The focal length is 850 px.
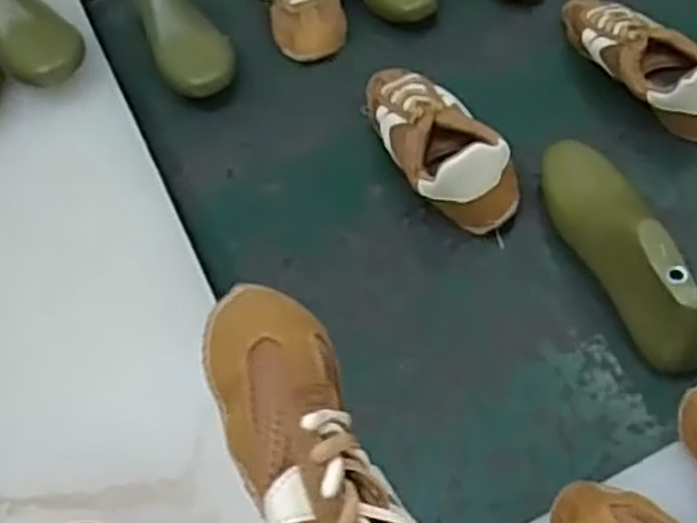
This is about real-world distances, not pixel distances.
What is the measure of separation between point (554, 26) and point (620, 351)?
1.407ft

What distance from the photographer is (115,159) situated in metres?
0.864

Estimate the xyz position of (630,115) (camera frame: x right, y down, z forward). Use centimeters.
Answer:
(27.4, -14.2, 80.3)

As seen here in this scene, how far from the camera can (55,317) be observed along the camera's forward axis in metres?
0.723

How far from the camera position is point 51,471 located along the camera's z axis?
0.638 meters

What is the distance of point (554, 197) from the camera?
717 millimetres

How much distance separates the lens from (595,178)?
706 mm

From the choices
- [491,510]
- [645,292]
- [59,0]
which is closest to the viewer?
[491,510]

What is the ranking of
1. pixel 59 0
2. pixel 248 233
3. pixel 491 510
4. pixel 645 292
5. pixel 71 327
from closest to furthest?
pixel 491 510 < pixel 645 292 < pixel 71 327 < pixel 248 233 < pixel 59 0

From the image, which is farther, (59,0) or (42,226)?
(59,0)

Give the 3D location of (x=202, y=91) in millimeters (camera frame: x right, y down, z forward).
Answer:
(-152, -180, 929)

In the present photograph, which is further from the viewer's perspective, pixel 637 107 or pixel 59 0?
pixel 59 0

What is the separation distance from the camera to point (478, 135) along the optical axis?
0.748 meters

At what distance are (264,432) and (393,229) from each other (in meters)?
0.473

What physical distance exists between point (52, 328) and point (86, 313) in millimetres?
27

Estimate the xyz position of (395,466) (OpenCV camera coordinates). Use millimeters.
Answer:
(35, 149, 620)

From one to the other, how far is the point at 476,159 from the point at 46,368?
381 millimetres

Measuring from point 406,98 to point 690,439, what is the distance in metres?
0.418

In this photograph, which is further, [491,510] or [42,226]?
[42,226]

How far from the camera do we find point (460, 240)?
0.752m

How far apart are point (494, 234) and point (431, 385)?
156 millimetres

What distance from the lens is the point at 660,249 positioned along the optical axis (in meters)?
0.606

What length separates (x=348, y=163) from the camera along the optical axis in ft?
2.746
